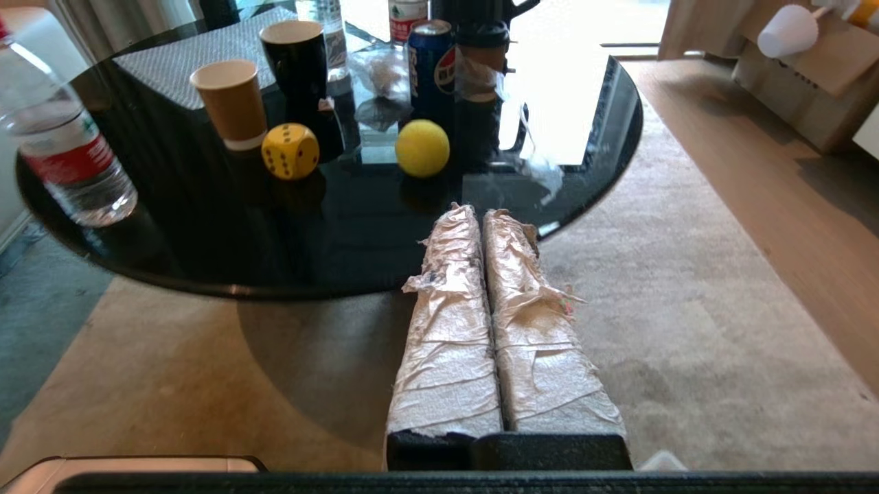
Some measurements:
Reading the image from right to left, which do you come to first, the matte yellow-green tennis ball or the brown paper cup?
the matte yellow-green tennis ball
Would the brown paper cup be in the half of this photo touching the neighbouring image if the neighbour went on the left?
yes
